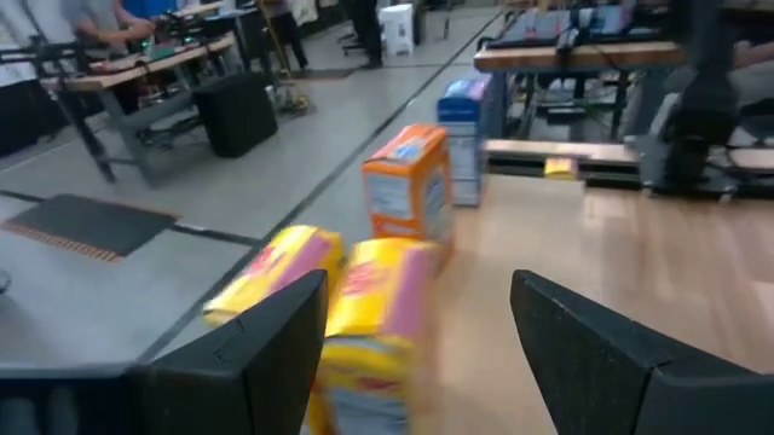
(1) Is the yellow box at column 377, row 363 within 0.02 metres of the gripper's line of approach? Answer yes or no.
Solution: no
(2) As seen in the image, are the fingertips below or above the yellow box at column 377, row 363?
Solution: above
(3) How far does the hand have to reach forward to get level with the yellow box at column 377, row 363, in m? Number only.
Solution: 0.026
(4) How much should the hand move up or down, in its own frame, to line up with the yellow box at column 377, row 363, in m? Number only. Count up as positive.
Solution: -0.047
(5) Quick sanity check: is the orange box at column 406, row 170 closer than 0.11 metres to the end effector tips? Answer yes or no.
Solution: no
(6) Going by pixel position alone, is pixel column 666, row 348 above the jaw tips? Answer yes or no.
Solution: no
